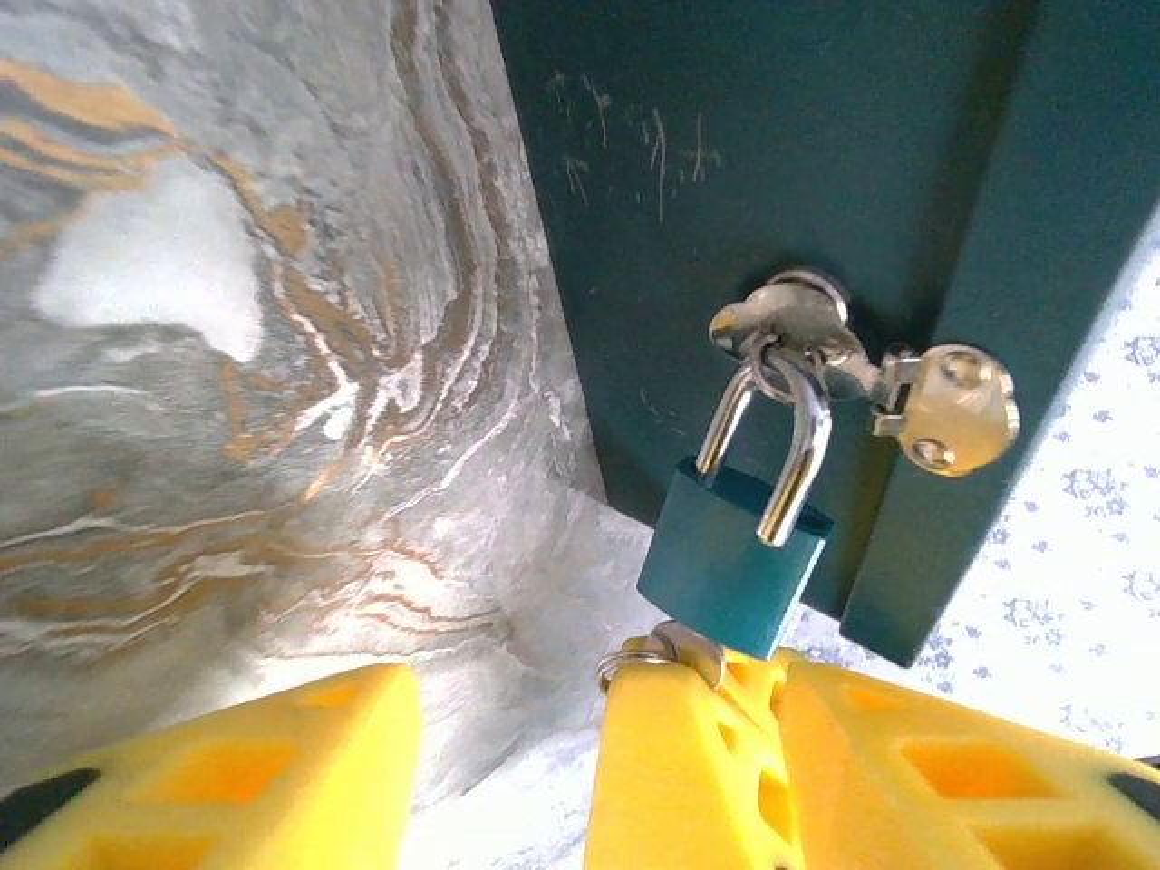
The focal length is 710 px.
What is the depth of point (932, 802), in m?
0.06
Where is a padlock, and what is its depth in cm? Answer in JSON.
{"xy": [738, 542], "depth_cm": 10.4}
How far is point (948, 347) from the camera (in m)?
0.08
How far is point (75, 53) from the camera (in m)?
0.06
